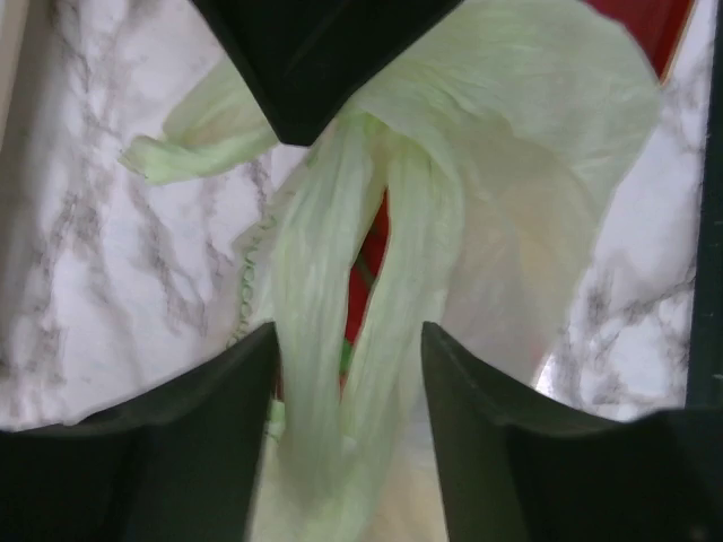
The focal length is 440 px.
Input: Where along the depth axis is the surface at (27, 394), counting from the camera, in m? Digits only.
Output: 0.363
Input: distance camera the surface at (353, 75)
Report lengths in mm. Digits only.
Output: 126
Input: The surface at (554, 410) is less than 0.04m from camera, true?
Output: nope
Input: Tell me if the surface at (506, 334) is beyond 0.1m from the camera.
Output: yep
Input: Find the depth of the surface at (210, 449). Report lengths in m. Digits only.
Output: 0.082
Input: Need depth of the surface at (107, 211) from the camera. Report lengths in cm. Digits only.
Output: 35.4
